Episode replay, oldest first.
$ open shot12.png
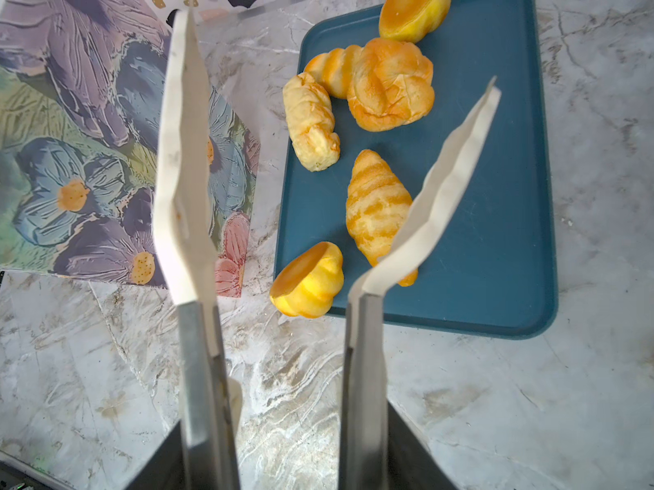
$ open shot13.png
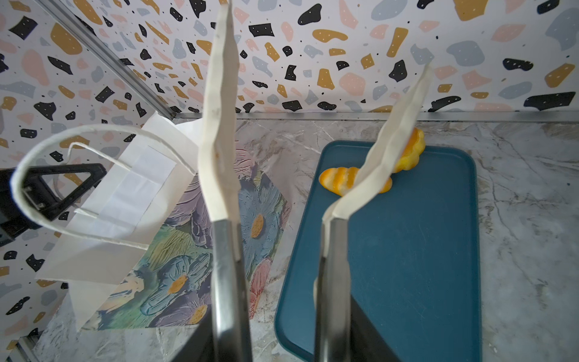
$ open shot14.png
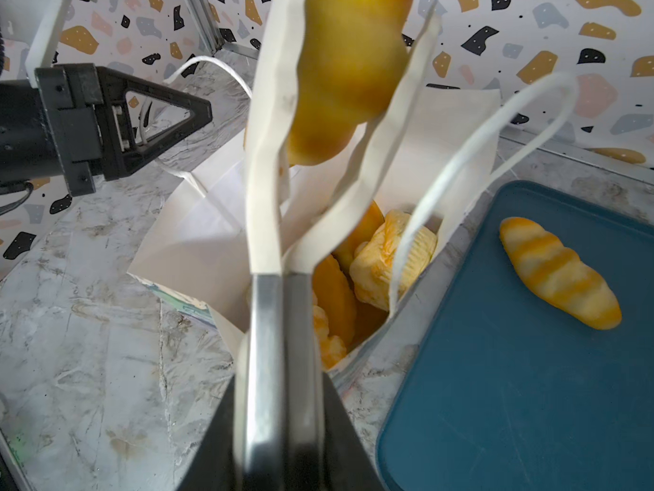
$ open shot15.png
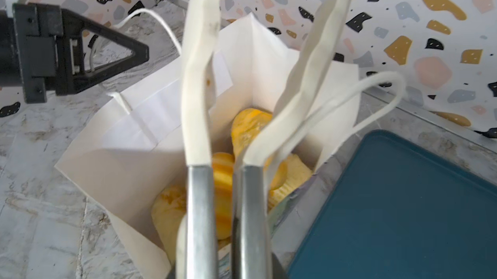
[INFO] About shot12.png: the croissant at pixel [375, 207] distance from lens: 26.6 centimeters
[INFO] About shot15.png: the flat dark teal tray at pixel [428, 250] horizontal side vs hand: right
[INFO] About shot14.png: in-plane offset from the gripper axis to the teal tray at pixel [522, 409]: right 24.2 centimeters / down 21.9 centimeters
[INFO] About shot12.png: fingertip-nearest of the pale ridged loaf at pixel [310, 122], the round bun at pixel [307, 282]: the round bun
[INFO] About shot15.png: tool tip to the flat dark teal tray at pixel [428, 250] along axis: 17.8 centimeters
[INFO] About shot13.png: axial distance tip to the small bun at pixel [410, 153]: 25.6 centimeters
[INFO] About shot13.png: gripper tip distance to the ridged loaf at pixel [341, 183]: 30.9 centimeters
